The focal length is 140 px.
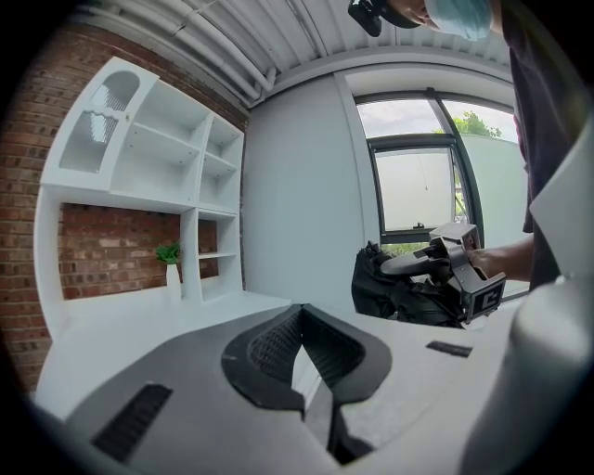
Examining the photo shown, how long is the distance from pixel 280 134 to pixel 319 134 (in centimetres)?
40.3

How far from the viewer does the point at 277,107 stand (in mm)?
1224

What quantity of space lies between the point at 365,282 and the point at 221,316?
61.3 cm

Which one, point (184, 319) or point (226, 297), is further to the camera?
point (226, 297)

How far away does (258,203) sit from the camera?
123.8cm

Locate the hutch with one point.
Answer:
(149, 168)

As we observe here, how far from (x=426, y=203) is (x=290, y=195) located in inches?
49.31

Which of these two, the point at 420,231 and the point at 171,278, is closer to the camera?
the point at 171,278

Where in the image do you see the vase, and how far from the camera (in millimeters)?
(172, 274), 606 millimeters

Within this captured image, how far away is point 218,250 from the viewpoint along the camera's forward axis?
3.116 ft

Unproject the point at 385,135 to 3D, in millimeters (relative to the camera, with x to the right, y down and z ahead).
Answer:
(836, -981, 1055)

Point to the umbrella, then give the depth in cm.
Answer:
(390, 288), 20.4 cm

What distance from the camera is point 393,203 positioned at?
113.8 cm

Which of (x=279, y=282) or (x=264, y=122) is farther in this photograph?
(x=264, y=122)

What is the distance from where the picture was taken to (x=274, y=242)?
45.25 inches

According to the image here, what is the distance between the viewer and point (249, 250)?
1.268 meters

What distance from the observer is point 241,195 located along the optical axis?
133.0 cm

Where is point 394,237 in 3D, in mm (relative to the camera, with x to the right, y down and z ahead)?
(791, 8, 1029)

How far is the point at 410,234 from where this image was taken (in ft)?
3.191

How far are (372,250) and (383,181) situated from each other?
123.5 centimetres
